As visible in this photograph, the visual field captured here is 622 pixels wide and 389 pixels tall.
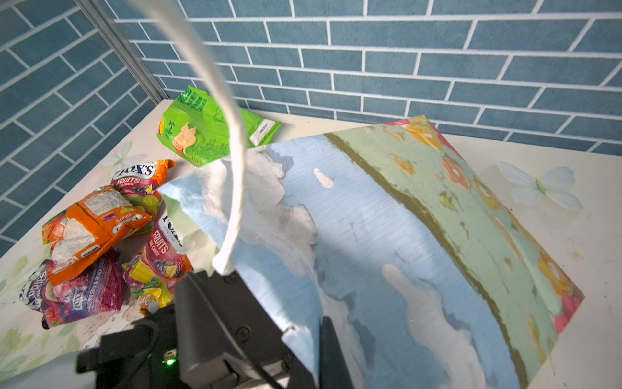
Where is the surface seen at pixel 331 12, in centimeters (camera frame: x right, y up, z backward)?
(2.4, 29.3, -35.8)

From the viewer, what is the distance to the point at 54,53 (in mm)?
464

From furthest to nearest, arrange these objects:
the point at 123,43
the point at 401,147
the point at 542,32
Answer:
the point at 123,43 → the point at 542,32 → the point at 401,147

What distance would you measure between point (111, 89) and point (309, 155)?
27.95 inches

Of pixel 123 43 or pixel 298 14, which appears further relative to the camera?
pixel 123 43

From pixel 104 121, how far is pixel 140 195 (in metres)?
0.331

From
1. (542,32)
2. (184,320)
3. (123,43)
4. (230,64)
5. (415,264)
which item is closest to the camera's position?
(184,320)

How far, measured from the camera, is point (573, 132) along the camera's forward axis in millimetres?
370

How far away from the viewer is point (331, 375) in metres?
0.062

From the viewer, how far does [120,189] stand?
0.411 m

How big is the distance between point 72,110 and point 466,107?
84.5 centimetres

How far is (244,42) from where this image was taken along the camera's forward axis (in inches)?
17.59

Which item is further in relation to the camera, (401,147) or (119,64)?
(119,64)

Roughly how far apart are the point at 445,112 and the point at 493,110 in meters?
0.074

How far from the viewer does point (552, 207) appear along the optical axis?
330 millimetres

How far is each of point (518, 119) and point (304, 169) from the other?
0.449m

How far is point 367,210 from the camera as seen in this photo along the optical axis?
0.442 feet

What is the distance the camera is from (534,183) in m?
0.353

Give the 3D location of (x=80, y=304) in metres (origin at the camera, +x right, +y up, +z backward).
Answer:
(-0.334, -0.132, -0.307)

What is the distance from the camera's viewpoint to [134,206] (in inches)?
15.30

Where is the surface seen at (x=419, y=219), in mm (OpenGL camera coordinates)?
(65, -9, -138)

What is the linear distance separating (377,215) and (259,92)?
499mm

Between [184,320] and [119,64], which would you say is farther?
[119,64]
